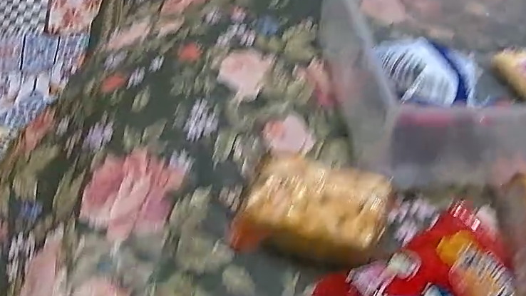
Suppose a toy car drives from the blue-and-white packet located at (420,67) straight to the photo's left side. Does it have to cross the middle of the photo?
Yes.

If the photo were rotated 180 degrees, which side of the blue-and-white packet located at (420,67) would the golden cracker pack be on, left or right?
Right.

